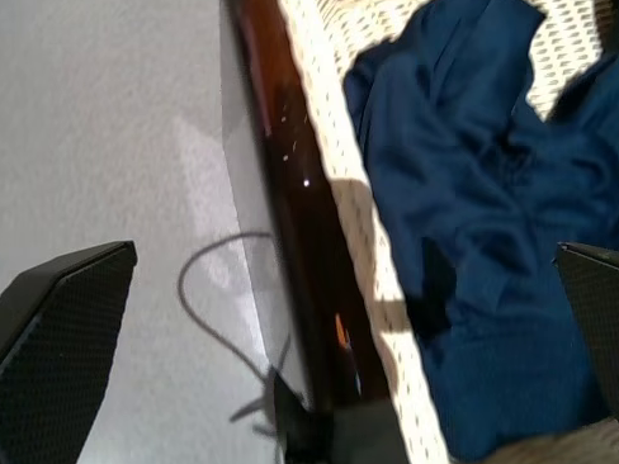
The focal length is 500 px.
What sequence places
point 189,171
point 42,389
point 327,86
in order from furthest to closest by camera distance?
point 189,171, point 327,86, point 42,389

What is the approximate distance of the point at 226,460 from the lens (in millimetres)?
607

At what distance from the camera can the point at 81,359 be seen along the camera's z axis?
8.6 cm

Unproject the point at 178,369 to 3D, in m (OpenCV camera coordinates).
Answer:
(-0.162, 0.169, 0.610)

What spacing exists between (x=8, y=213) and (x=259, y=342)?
1.193 feet

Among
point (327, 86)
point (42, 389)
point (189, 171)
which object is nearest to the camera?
point (42, 389)

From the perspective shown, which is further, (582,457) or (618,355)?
(582,457)

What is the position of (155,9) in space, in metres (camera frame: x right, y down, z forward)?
(-0.208, -0.301, 0.645)

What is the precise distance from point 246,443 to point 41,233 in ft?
1.21

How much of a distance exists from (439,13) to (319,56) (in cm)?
7.1

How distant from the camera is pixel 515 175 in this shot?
0.783 feet

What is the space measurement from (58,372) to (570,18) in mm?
347

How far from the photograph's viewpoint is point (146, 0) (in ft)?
2.12

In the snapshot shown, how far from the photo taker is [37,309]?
0.07 meters

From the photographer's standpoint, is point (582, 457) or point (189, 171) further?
point (189, 171)

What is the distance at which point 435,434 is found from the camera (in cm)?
22.5

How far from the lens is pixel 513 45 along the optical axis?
245 mm

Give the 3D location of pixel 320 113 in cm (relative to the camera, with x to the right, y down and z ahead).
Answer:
(0.5, -5.6, 23.3)

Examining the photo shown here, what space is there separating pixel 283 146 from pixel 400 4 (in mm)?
106

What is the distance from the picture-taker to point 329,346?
11.04 inches

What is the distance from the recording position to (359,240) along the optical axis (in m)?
0.23

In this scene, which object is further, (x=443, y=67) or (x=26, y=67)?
(x=26, y=67)

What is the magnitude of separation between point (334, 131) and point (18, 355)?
0.18 m
